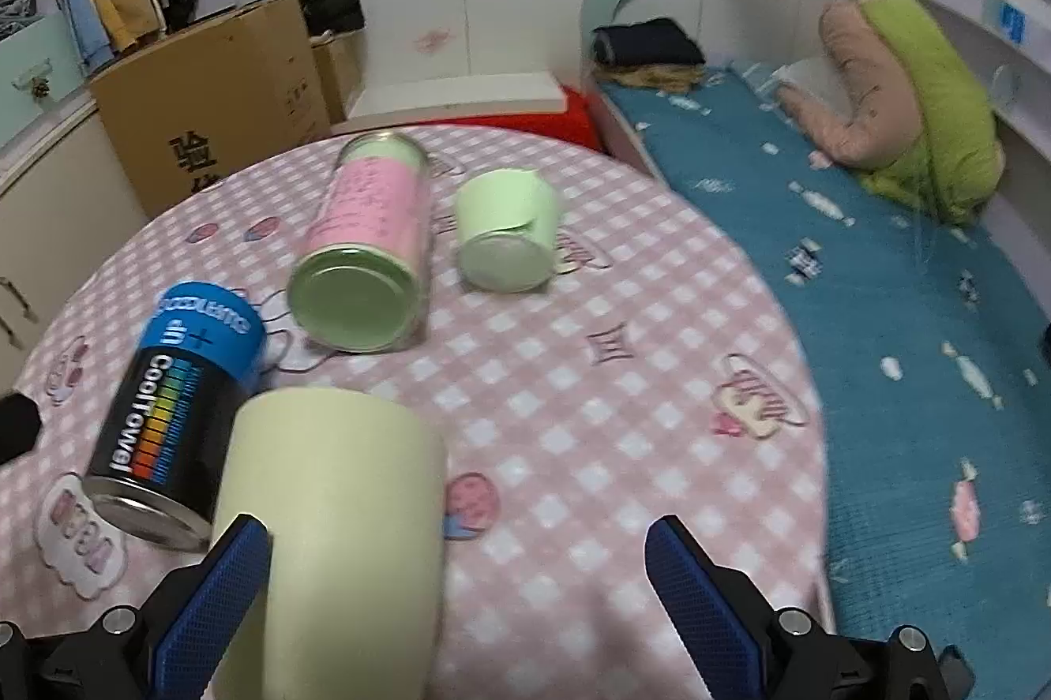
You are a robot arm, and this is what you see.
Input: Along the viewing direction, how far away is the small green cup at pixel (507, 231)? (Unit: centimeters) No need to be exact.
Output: roughly 23 centimeters
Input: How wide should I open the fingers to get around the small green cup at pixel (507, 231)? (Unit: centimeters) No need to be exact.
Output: roughly 5 centimeters
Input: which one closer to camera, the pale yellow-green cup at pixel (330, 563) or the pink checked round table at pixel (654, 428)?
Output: the pale yellow-green cup
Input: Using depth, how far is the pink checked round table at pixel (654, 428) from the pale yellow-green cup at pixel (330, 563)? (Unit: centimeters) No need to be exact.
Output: roughly 15 centimeters
